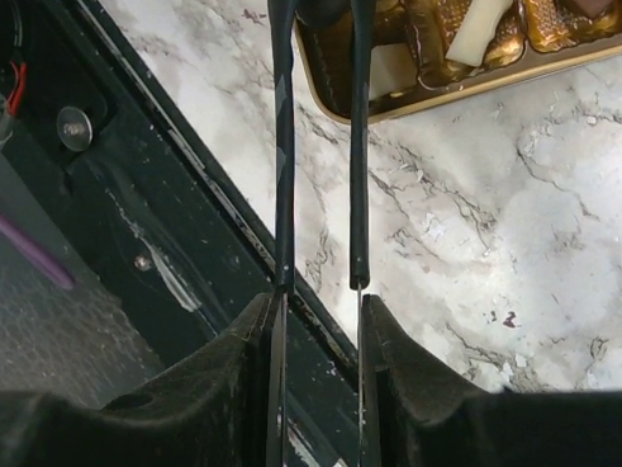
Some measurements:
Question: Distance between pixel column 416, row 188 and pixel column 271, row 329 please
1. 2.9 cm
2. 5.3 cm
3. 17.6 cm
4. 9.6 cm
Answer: 3.

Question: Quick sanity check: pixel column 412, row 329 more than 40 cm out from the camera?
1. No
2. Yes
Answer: 1.

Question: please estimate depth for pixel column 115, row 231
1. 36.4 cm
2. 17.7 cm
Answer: 1.

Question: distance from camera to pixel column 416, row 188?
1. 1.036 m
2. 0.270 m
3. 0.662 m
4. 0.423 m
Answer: 2.

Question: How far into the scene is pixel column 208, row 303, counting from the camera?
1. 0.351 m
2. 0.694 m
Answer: 1.

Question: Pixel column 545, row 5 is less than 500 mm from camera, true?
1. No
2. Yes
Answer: 2.

